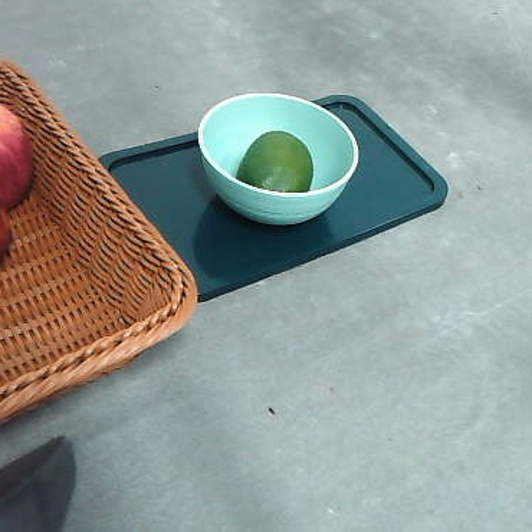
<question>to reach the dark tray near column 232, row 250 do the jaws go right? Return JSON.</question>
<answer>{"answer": false}</answer>
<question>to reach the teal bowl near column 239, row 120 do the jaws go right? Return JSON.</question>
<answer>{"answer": false}</answer>
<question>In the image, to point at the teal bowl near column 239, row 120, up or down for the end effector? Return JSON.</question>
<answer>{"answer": "up"}</answer>
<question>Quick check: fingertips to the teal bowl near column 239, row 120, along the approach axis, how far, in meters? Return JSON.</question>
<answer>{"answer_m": 0.430}</answer>
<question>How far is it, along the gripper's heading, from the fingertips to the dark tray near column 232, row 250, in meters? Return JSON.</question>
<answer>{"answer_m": 0.362}</answer>
